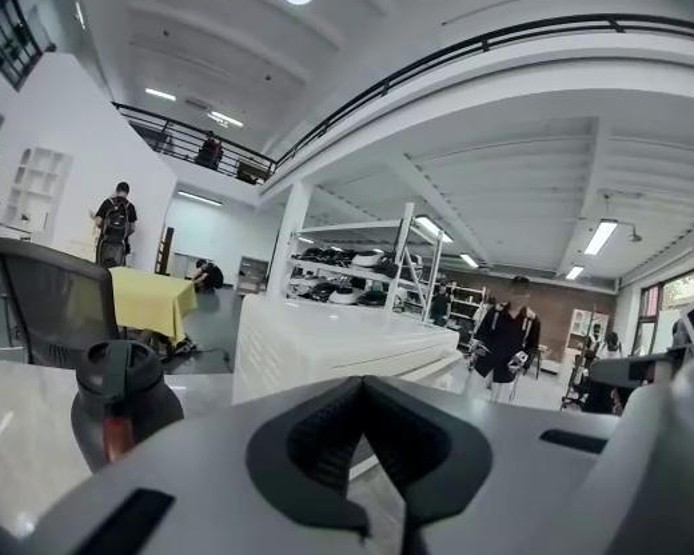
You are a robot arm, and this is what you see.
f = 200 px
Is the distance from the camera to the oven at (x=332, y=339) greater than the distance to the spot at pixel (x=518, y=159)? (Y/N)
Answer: N
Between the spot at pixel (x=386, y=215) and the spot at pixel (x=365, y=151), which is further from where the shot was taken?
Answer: the spot at pixel (x=386, y=215)
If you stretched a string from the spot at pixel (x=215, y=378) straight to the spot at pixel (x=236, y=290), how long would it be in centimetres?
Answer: around 560 centimetres
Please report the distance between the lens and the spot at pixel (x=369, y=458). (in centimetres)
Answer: around 28 centimetres
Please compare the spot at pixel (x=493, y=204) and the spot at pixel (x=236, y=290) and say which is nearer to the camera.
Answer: the spot at pixel (x=493, y=204)
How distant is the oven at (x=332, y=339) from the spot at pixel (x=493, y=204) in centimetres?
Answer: around 327 centimetres
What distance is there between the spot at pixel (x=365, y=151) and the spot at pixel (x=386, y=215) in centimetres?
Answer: around 244 centimetres
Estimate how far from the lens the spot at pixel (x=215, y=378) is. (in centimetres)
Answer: around 47 centimetres
